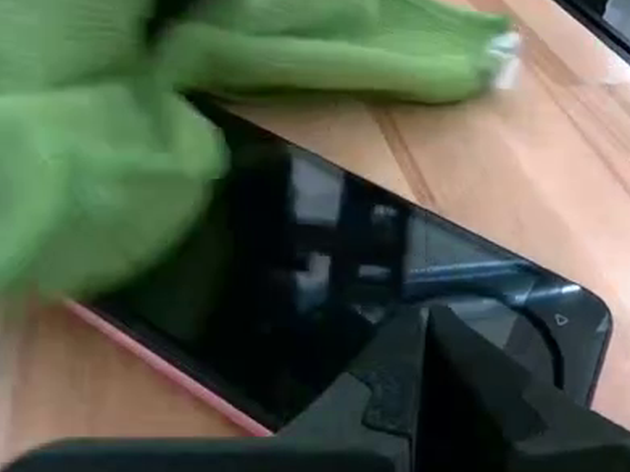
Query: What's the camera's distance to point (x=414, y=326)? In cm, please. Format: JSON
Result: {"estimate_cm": 9.3}
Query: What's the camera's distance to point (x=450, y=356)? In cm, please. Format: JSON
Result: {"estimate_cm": 8.0}
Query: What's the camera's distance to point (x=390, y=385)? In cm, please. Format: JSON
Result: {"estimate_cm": 6.9}
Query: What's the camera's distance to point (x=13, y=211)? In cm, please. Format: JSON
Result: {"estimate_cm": 12.6}
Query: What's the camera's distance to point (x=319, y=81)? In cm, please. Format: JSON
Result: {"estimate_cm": 19.0}
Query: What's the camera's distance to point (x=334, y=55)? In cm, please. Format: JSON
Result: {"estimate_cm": 18.7}
